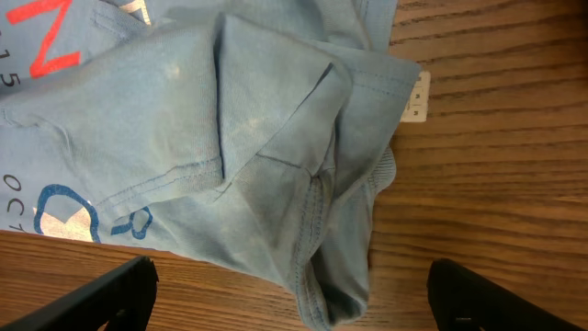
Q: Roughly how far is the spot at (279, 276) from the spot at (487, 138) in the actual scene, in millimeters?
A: 139 mm.
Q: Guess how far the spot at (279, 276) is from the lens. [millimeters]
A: 181 mm.
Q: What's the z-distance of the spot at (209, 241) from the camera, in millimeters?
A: 185 mm.
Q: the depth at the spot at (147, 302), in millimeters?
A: 91 mm.
